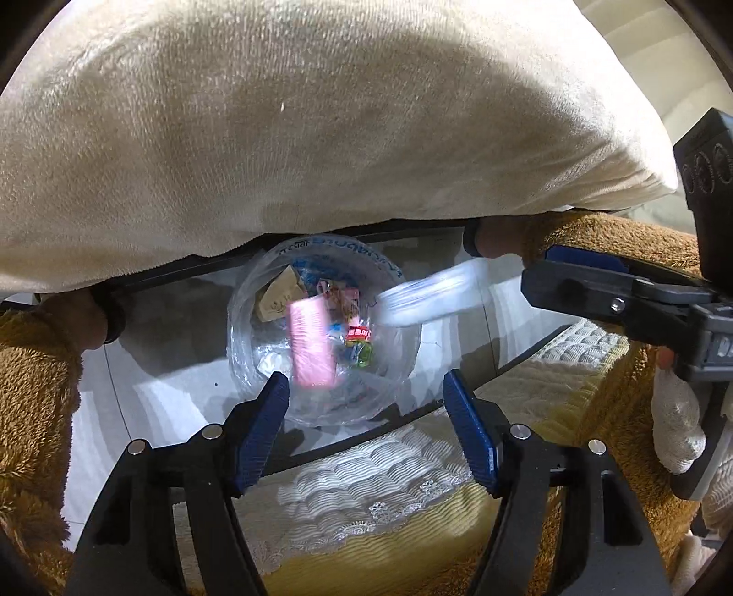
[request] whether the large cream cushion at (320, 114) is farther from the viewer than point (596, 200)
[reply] no
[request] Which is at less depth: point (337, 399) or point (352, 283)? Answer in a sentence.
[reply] Point (337, 399) is nearer.
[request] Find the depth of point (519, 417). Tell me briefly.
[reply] About 32.5 cm from the camera.
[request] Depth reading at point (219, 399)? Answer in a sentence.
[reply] The camera is 41.4 cm from point (219, 399).
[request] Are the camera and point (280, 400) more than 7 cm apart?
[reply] yes
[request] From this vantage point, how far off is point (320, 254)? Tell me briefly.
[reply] Close to 41.6 cm.
